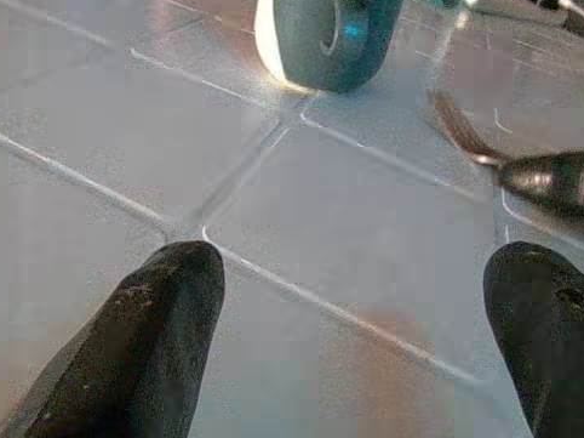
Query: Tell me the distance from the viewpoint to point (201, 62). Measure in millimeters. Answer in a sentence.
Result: Measured from the camera, point (201, 62) is 269 millimeters away.
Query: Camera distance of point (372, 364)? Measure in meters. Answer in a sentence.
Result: Along the camera's viewing axis, point (372, 364) is 0.136 meters out.
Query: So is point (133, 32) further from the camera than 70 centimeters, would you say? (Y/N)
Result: N
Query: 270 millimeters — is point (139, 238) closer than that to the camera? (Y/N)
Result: Y
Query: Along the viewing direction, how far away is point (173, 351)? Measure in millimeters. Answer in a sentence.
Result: Along the camera's viewing axis, point (173, 351) is 73 millimeters out.
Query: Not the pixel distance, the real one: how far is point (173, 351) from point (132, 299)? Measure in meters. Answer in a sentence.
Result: In the real scene, point (173, 351) and point (132, 299) are separated by 0.010 meters, point to point.
